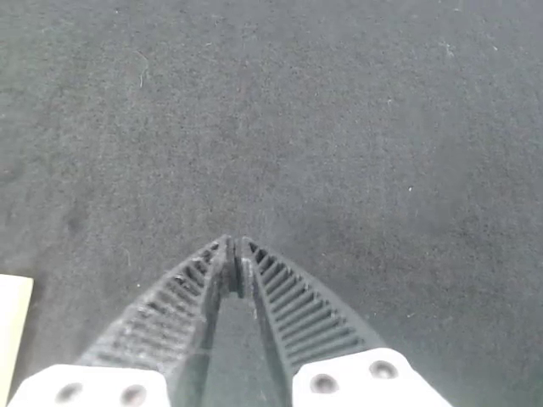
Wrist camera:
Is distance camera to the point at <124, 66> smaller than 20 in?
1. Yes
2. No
1
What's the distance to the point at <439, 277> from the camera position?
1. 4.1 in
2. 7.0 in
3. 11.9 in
2
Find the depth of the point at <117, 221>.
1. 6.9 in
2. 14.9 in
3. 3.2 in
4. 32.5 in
1
